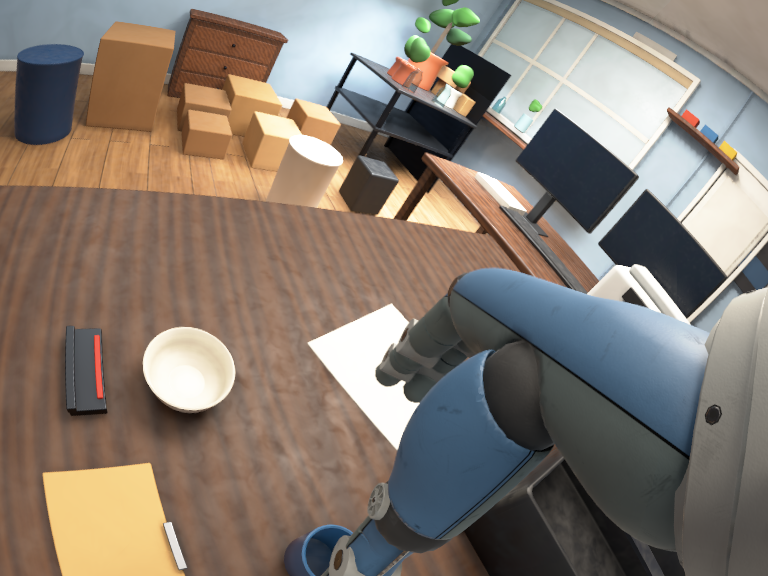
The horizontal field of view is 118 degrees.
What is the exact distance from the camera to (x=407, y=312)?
2.812 ft

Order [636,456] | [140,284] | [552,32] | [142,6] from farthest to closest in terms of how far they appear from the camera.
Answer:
[552,32] → [142,6] → [140,284] → [636,456]

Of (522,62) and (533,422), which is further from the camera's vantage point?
(522,62)

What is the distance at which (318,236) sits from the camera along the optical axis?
888 millimetres

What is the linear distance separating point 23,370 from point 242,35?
3.117m

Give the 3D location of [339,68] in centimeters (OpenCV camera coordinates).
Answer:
(-46.6, -229.9, 342.3)

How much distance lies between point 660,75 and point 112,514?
3898 millimetres

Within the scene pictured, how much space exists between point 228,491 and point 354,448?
0.691 feet

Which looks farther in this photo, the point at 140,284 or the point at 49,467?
the point at 140,284

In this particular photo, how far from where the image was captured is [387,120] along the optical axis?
3121 millimetres

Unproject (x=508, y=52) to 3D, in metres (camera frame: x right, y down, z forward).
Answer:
(1.366, -2.583, 3.369)

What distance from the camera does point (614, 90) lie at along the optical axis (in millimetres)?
2564

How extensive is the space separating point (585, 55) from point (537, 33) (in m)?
0.659

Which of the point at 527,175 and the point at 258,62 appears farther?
the point at 527,175

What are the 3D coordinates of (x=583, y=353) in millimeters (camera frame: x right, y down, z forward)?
(52, 17, 87)

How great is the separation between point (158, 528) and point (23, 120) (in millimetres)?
2402

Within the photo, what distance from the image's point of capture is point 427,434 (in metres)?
0.119

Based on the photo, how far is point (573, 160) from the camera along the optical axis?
6.067ft

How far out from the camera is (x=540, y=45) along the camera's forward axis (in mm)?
3066

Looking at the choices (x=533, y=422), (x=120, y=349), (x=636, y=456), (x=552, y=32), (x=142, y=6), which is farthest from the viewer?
(x=552, y=32)

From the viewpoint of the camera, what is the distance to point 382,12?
10.077 ft

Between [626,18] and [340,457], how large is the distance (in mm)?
4109

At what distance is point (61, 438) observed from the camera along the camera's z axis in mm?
315
